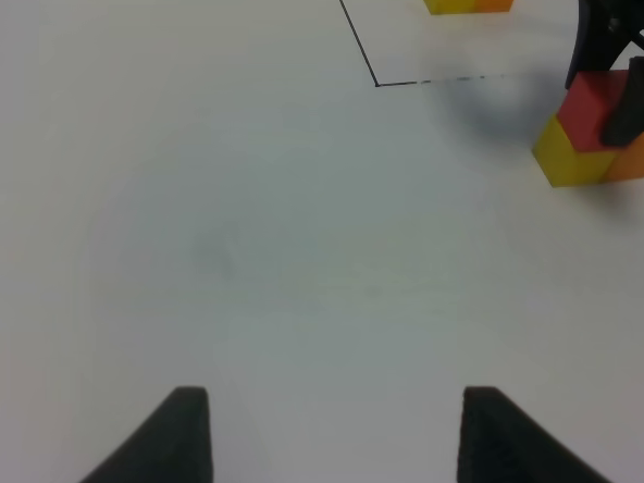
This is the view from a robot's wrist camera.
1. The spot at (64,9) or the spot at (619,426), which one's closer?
In this photo, of the spot at (619,426) and the spot at (64,9), the one closer to the camera is the spot at (619,426).
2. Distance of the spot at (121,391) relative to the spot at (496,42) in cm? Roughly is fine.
The straight-line distance between the spot at (496,42) and the spot at (121,391) is 42 centimeters.
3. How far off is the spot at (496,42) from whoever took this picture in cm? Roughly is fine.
Looking through the camera, the spot at (496,42) is about 58 centimeters away.
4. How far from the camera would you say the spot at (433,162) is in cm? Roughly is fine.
Along the camera's viewing axis, the spot at (433,162) is 49 centimeters out.
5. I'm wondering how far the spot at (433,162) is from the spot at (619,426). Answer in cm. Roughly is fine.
distance from the spot at (619,426) to the spot at (433,162) is roughly 22 centimeters
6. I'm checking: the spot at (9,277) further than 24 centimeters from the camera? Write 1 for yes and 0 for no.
1
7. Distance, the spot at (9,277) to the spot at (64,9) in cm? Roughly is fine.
As the crow flies, the spot at (9,277) to the spot at (64,9) is 28 centimeters.
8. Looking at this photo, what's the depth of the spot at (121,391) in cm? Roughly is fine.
The spot at (121,391) is at a depth of 37 centimeters.
